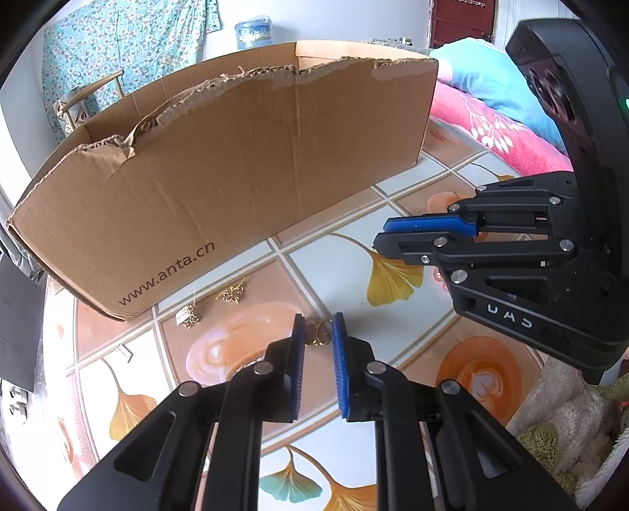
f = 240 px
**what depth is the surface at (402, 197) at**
About 19.5cm

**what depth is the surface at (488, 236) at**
About 16.0cm

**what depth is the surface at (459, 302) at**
About 8.8cm

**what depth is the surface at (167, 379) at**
About 11.6cm

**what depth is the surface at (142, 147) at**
About 7.5cm

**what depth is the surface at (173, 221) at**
About 11.3cm

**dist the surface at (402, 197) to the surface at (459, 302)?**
About 13.1cm

